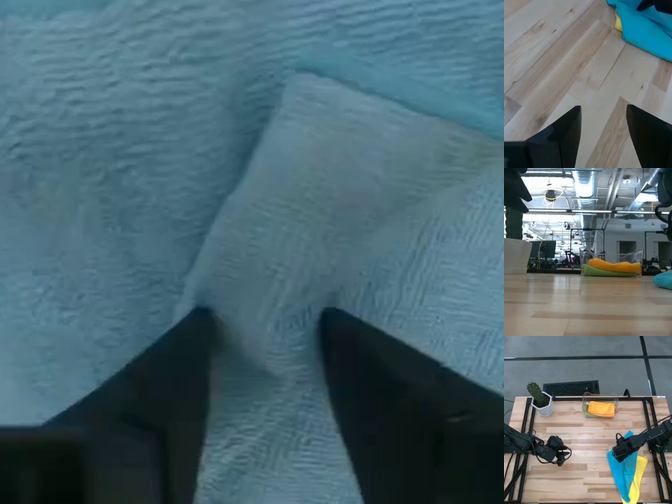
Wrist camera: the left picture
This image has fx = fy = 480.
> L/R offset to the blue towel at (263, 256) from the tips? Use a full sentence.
The side-to-side move that centers the gripper on the blue towel at (263, 256) is 0.1 cm left.
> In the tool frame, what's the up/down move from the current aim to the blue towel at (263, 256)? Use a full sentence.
The up/down move of the end effector in its own frame that lines it up with the blue towel at (263, 256) is 1.7 cm up.
